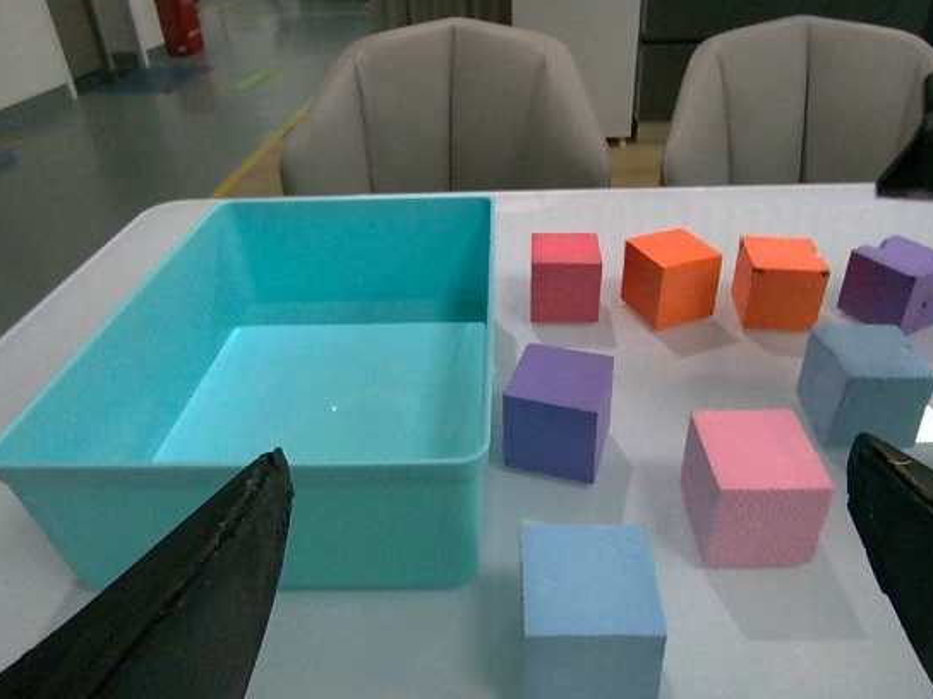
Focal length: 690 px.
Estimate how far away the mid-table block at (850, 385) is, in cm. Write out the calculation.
Real size ≈ 8.5 cm
Edge pixels: (798, 381), (931, 392)
Apparent size = √((931 - 798)² + (392 - 381)²) = 133 px
Depth = focal length · real size / apparent size = 690 · 8.5 / 133 = 44.1 cm
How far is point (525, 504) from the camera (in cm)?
42.5
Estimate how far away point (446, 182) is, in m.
1.13
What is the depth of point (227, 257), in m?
0.60
